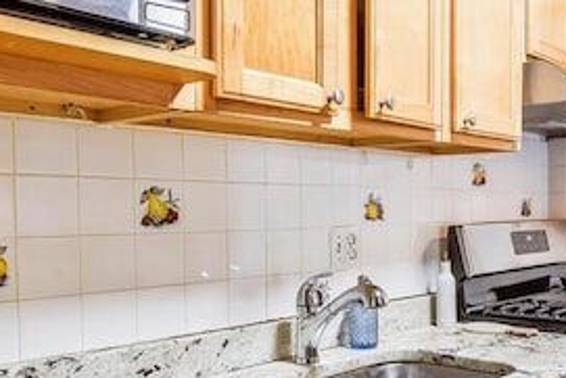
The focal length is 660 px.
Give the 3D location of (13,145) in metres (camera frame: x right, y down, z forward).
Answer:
(-0.47, -0.08, 1.33)

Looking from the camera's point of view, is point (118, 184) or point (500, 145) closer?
point (118, 184)

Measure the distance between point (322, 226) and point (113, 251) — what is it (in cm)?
57

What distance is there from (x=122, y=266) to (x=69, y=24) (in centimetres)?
61

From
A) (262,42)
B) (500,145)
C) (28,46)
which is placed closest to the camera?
(28,46)

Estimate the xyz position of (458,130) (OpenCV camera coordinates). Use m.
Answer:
(0.46, -0.15, 1.66)

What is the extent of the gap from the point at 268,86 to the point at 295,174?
52cm

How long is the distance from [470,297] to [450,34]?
0.89 metres

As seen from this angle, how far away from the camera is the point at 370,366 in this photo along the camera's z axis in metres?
1.68

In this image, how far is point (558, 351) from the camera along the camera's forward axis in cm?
161

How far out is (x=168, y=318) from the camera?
4.96 feet

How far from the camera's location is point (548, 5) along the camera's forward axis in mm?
2050

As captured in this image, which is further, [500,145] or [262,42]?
[500,145]

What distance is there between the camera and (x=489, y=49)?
1.75 m

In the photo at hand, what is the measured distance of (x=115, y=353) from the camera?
141cm

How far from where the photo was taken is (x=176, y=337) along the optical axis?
151cm

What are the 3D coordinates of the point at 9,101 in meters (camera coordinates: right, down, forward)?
(-0.47, -0.16, 1.32)

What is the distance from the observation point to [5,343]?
131 centimetres

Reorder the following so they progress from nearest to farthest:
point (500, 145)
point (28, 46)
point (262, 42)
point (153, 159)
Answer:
point (28, 46)
point (262, 42)
point (153, 159)
point (500, 145)

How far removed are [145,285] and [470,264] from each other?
1.08 meters

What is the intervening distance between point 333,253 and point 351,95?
21.1 inches

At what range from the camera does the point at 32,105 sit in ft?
4.40

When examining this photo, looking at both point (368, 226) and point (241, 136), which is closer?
point (241, 136)
